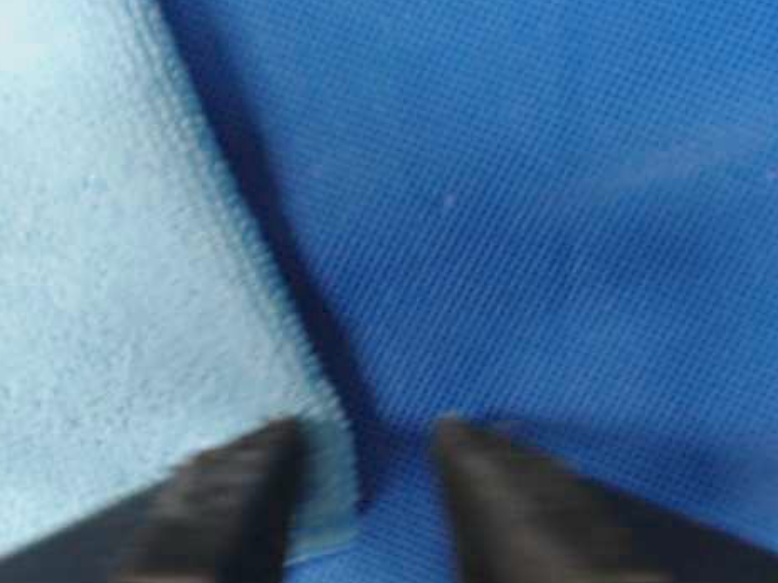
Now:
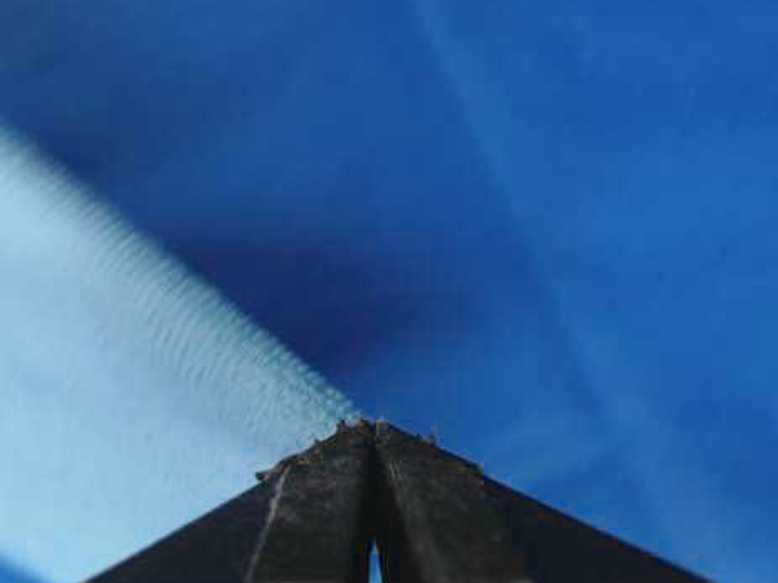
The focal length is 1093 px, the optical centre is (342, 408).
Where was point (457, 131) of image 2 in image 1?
out of view
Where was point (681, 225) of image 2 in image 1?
out of view
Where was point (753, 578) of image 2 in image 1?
out of view
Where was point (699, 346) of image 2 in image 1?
out of view
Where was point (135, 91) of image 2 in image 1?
out of view
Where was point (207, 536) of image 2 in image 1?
on the gripper
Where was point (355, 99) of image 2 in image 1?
out of view
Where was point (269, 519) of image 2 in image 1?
on the gripper
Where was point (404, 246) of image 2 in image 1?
out of view
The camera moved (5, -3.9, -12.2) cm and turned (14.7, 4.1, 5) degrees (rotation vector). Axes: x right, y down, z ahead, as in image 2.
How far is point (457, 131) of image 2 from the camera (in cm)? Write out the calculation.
Match in image 1: out of view, so can't triangulate
Depth ≈ 31.1 cm
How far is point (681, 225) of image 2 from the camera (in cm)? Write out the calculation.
Match in image 1: out of view, so can't triangulate
Depth ≈ 30.8 cm
